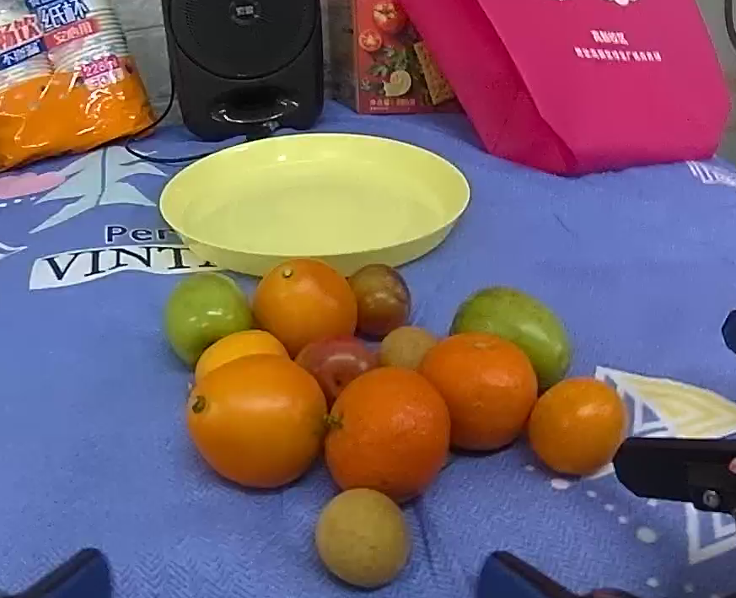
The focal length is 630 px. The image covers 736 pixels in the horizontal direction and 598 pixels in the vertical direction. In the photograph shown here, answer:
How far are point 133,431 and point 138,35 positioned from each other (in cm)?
52.8

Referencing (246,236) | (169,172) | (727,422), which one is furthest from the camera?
(169,172)

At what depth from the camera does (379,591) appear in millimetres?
160

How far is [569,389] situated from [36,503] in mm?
184

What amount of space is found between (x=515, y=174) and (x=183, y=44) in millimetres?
296

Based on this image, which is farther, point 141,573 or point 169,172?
point 169,172

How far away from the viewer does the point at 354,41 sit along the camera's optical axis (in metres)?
0.563

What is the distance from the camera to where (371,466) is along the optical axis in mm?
176

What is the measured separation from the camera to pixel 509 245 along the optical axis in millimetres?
370

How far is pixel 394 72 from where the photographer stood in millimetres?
577

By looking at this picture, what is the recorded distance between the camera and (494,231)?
1.271 ft

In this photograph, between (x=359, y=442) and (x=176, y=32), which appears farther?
(x=176, y=32)

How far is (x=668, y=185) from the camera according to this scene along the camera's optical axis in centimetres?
48.8

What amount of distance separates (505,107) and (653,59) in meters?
0.208

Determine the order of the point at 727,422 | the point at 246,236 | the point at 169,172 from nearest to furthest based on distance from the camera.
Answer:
1. the point at 727,422
2. the point at 246,236
3. the point at 169,172

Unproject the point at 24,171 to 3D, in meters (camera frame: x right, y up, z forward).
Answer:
(-0.303, 0.126, 0.498)

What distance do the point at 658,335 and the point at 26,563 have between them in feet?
0.951

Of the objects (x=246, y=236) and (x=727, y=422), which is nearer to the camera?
(x=727, y=422)

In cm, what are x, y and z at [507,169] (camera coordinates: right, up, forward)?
(11.1, 10.3, 48.2)

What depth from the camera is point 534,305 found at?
0.234m

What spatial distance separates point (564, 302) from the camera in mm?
315

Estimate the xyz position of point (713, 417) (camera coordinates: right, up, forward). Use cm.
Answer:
(14.5, -4.3, 22.8)

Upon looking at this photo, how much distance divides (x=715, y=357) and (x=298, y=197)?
11.00 inches
